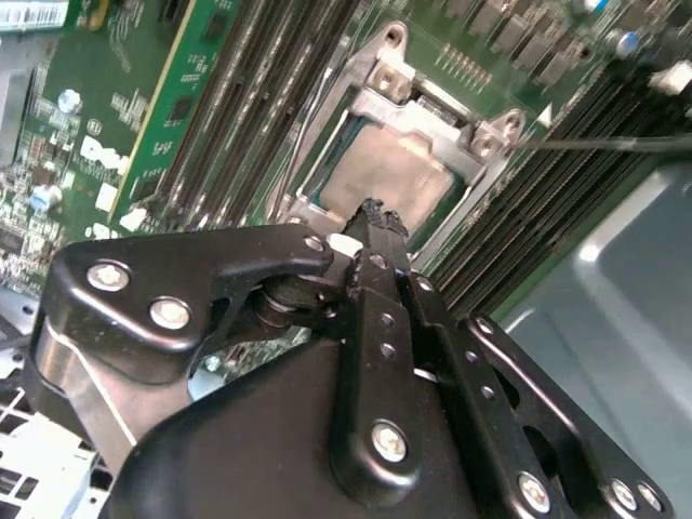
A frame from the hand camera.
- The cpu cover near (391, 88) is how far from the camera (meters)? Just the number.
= 0.154
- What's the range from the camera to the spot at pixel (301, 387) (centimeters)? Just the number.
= 7.3
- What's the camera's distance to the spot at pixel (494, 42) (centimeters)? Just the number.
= 14.9
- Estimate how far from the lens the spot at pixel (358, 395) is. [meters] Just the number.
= 0.068
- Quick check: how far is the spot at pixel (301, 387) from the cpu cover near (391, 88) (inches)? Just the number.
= 4.7
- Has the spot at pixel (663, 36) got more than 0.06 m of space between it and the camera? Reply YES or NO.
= YES.
